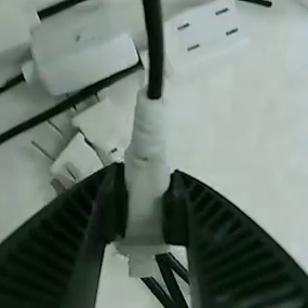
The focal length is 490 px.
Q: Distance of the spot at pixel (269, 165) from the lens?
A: 25.3 centimetres.
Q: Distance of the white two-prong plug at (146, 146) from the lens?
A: 12.0 centimetres.
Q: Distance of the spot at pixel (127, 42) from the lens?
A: 24.0 centimetres.
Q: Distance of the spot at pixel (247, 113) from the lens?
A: 25.8 centimetres.
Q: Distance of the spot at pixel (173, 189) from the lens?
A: 12.7 centimetres.
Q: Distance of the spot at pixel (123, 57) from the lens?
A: 24.3 centimetres.
